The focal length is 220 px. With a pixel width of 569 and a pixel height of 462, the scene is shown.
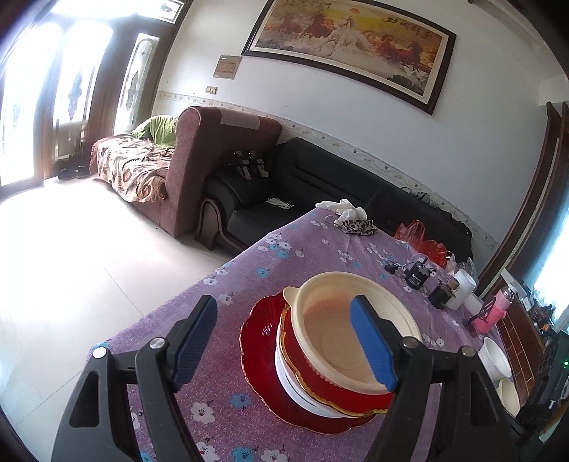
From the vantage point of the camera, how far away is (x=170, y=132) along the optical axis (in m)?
1.855

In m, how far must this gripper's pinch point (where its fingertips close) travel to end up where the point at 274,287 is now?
0.217

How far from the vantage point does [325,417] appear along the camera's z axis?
0.507ft

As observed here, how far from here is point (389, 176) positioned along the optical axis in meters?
1.610

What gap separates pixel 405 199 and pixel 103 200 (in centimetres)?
251.1

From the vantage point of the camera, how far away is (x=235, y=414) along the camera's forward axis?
0.536ft

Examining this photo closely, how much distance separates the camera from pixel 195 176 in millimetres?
1227

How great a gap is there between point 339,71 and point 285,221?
1.388 meters

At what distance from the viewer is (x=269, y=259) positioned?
0.394 metres

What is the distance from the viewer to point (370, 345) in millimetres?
83

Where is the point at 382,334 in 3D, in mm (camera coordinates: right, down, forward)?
(41, 39, 77)

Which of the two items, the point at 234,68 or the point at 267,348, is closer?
the point at 267,348

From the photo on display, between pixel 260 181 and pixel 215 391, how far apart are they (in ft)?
4.607

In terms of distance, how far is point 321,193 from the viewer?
1576 mm

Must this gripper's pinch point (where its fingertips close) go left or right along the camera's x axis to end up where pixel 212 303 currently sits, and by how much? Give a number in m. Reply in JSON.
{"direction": "left", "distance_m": 0.036}

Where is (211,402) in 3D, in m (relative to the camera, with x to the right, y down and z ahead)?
(-0.073, 0.164, 0.165)

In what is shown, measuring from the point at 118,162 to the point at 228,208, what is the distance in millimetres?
1154

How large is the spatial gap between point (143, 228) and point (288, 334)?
161.3 centimetres

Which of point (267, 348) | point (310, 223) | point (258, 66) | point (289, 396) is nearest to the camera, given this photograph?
point (289, 396)

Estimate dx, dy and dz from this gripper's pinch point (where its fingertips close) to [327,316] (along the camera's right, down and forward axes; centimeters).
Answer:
(4.7, 4.9, 9.3)

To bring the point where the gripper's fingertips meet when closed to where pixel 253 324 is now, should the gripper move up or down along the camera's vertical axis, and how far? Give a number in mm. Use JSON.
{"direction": "down", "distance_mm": 59}

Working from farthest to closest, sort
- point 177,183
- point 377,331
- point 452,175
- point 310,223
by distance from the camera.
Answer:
1. point 452,175
2. point 177,183
3. point 310,223
4. point 377,331

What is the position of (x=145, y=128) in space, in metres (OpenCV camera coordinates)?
(-1.536, -1.230, 1.833)

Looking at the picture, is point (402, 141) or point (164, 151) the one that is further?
point (164, 151)

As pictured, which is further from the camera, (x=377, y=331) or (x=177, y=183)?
(x=177, y=183)

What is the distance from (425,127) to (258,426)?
198.5cm

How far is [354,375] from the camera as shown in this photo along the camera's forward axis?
17.6cm
